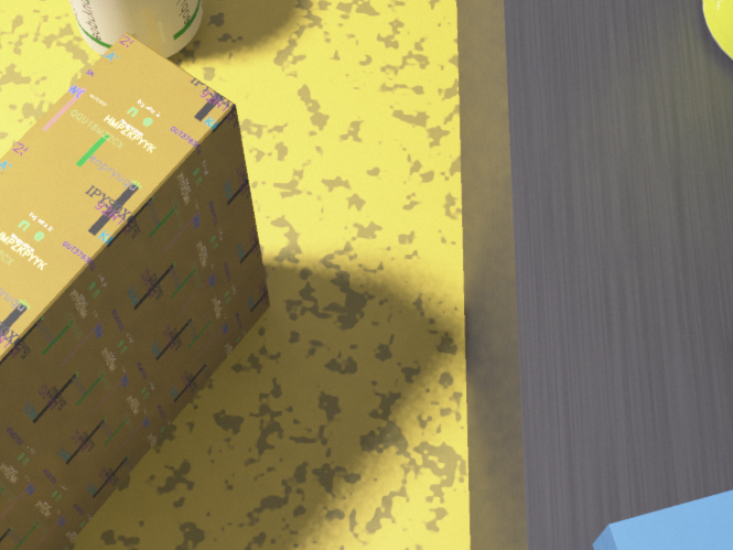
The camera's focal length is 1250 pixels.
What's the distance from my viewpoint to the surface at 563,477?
393 mm
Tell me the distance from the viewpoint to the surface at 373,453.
606 mm
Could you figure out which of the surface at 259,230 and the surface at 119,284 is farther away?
the surface at 259,230
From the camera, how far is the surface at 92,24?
664 mm
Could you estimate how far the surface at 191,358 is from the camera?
581 mm
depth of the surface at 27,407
459 mm
